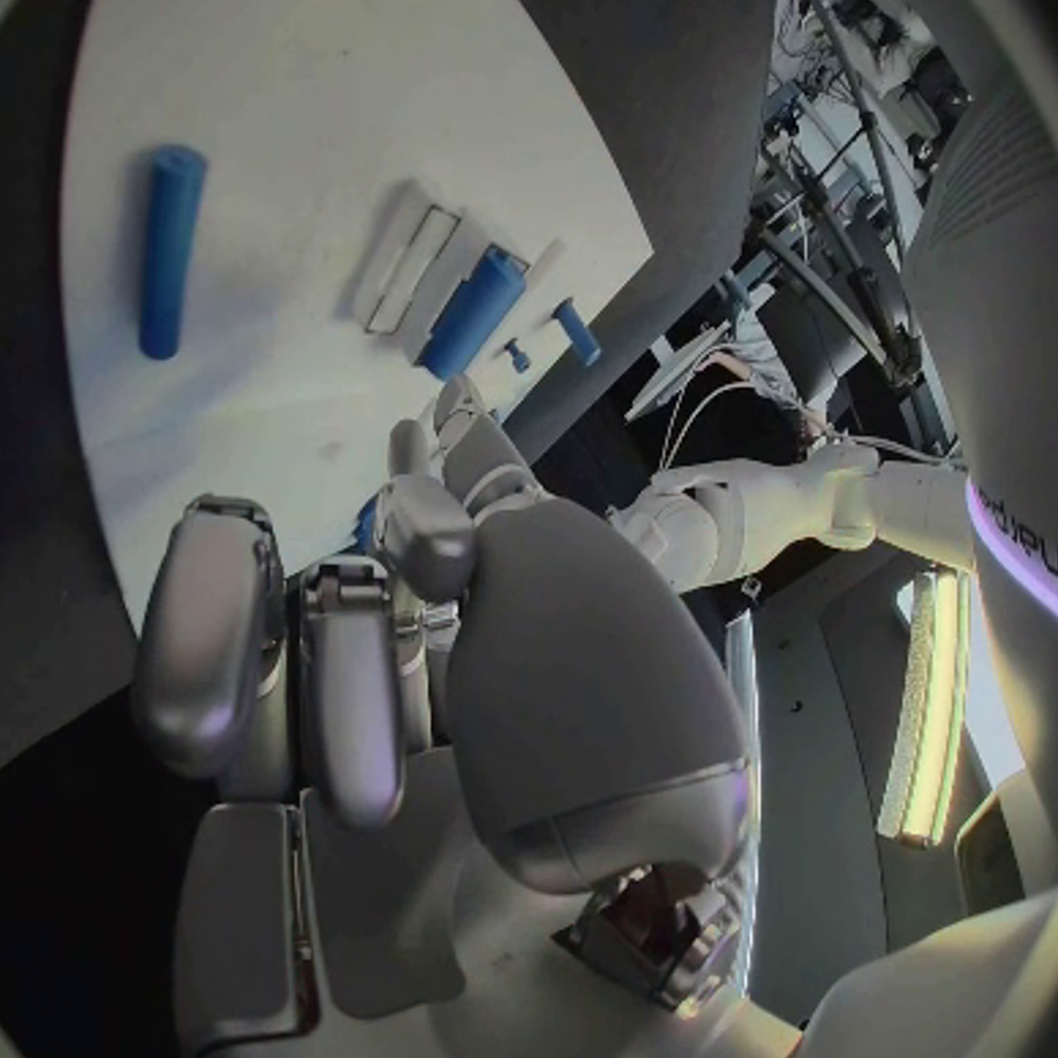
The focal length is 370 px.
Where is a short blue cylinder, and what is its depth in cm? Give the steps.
Location: (484, 298)
Edges: (431, 370), (512, 260)
Size in the image = sqrt((512 - 431)^2 + (370 - 260)^2) = 137 px
Physical size: about 5.9 cm
Depth = focal length * physical size / size in the image = 370 * 5.9 / 137 = 15.9 cm
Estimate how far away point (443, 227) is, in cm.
12.3
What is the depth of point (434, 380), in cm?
24.9
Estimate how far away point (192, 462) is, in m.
0.14
